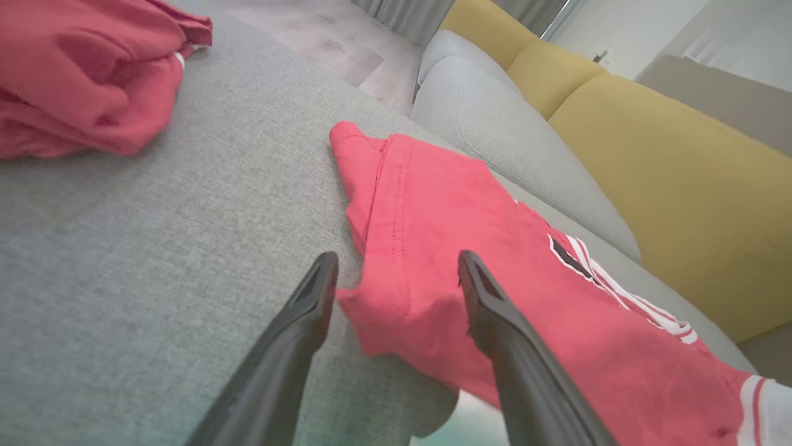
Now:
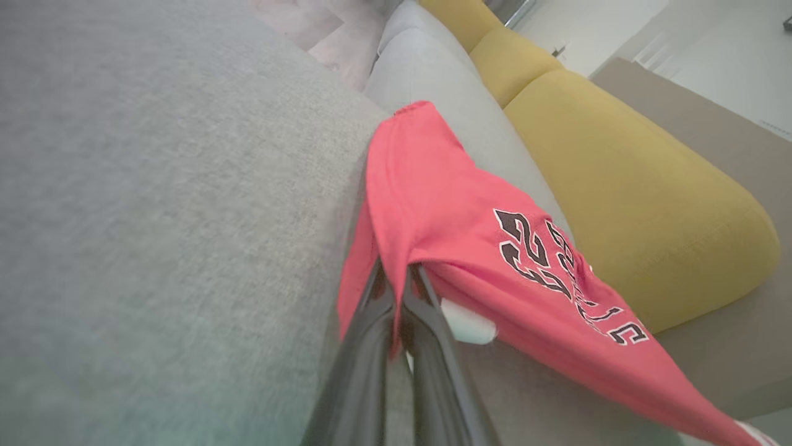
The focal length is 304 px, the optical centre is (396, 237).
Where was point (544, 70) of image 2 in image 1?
[586, 77]
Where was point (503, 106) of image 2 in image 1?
[548, 118]
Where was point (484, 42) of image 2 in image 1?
[520, 58]
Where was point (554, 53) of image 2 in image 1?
[596, 59]
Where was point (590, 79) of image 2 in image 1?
[638, 80]
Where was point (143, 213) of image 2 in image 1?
[314, 229]
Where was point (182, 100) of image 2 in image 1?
[314, 150]
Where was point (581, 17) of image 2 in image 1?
[620, 20]
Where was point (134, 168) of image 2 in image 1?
[302, 200]
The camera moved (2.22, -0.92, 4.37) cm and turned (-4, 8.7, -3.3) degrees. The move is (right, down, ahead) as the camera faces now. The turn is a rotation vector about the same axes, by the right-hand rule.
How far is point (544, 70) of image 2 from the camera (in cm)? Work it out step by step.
Same point in image 1: (586, 77)
Lens distortion: small
Without the rotation = (586, 77) rotated by (4, -8.7, 3.3) degrees = (541, 73)
Disparity in x = 541 − 544 = -3 px, too small to triangulate
Depth ≈ 142.3 cm
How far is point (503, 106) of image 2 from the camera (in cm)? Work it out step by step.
Same point in image 1: (548, 118)
Lens distortion: small
Without the rotation = (548, 118) rotated by (4, -8.7, 3.3) degrees = (504, 109)
Disparity in y = 109 − 106 = 3 px, too small to triangulate
Depth ≈ 155.5 cm
